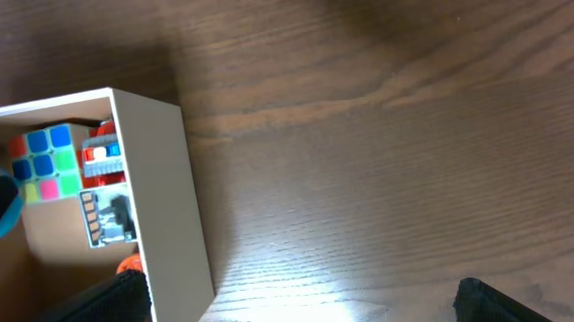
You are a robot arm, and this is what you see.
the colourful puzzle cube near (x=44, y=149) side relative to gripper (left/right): Left
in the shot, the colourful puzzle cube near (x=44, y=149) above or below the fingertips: Above
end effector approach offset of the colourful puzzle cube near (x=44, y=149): 0.167 m
